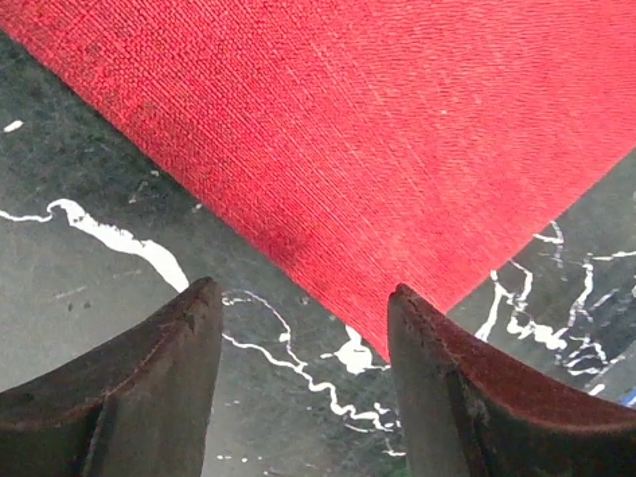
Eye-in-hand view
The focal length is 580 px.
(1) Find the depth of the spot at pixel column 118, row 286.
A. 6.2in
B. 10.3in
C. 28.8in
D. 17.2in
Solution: A. 6.2in
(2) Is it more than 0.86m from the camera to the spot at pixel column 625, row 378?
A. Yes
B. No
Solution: B. No
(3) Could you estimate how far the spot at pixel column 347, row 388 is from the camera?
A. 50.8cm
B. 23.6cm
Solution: B. 23.6cm
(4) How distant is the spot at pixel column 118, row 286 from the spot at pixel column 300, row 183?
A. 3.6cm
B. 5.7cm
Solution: B. 5.7cm
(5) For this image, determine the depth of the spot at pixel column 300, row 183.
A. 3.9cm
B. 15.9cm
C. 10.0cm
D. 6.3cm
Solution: B. 15.9cm
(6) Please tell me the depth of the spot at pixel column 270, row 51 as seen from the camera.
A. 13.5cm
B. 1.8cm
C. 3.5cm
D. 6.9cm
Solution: A. 13.5cm
